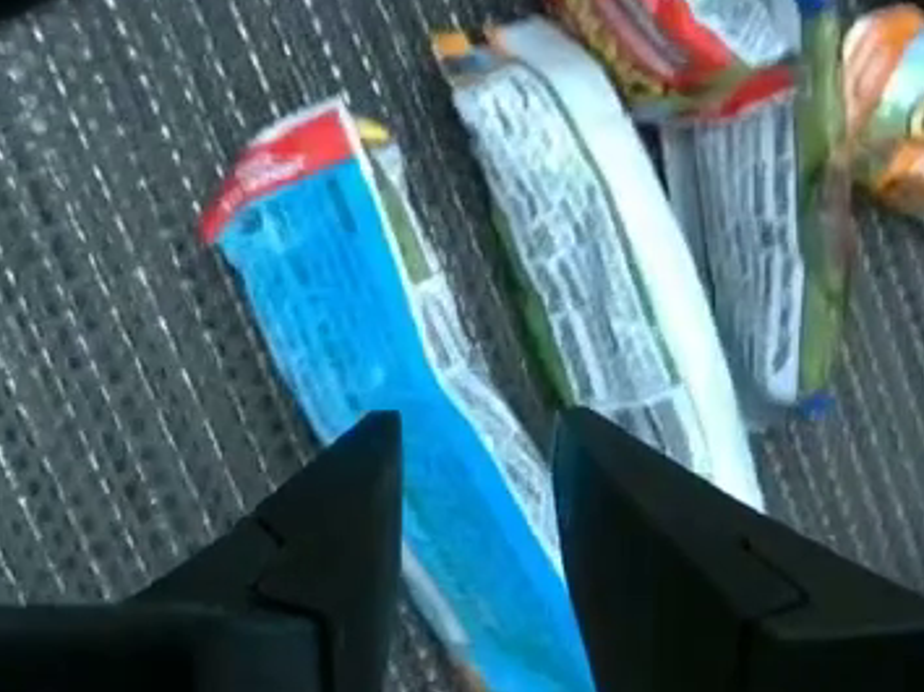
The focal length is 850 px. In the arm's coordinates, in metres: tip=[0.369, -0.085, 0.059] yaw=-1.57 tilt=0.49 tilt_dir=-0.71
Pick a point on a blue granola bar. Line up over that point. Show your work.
Blue granola bar: pixel (379, 390)
Where the gripper would land: (356, 403)
Gap right in the image ≈ 0.000 m
Gap up in the image ≈ 0.004 m
Image right, in the arm's axes = (cos(yaw), sin(yaw)) = (cos(-1.57), sin(-1.57)) = (0.001, -1.000)
Image up, in the arm's axes = (-sin(yaw), cos(yaw)) = (1.000, 0.001)
Move = gap right × image right + gap up × image up = 0.000 × (0.001, -1.000) + 0.004 × (1.000, 0.001) = (0.004, 0.000) m
New position = tip + move = (0.369, -0.085) + (0.004, 0.000) = (0.373, -0.085) m
Distance to move = √(0.004² + 0.000²) = 0.004 m
Lined up to begin with (within 0.02 m)? 0.004 < 0.02, so yes
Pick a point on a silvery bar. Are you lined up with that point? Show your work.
Silvery bar: pixel (593, 254)
Where the gripper would land: (356, 403)
Gap right in the image ≈ 0.042 m
Gap up in the image ≈ 0.029 m
Image right, in the arm's axes = (cos(yaw), sin(yaw)) = (cos(-1.57), sin(-1.57)) = (0.001, -1.000)
Image up, in the arm's axes = (-sin(yaw), cos(yaw)) = (1.000, 0.001)
Move = gap right × image right + gap up × image up = 0.042 × (0.001, -1.000) + 0.029 × (1.000, 0.001) = (0.029, -0.042) m
New position = tip + move = (0.369, -0.085) + (0.029, -0.042) = (0.398, -0.127) m
Distance to move = √(0.029² + (-0.042)²) = 0.051 m
Lined up (within 0.02 m)? 0.051 ≥ 0.02, so no
